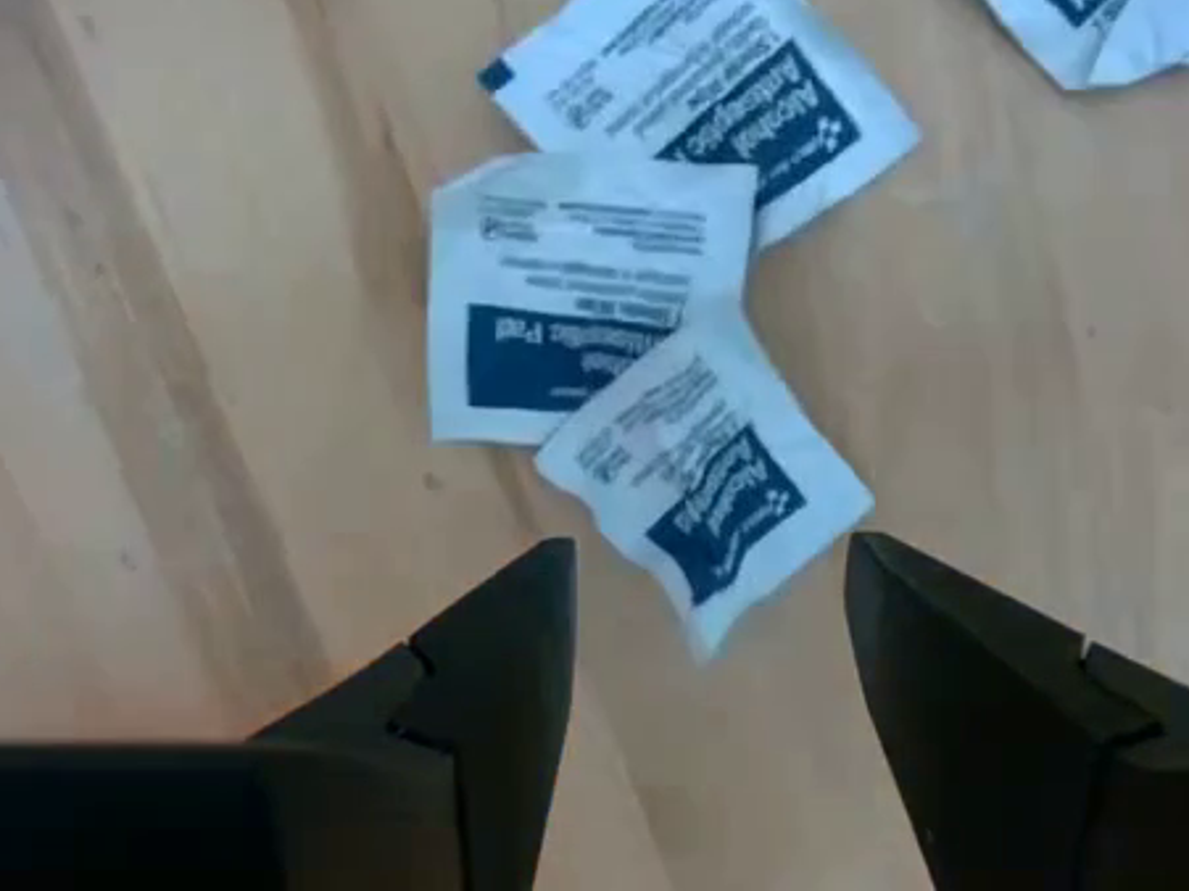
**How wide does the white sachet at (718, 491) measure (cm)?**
~3.8 cm

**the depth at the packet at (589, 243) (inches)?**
~5.3 in

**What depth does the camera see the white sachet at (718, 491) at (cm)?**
~14.3 cm

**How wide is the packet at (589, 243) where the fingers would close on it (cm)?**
~4.6 cm

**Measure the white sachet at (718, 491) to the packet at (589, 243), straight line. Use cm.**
~4.5 cm

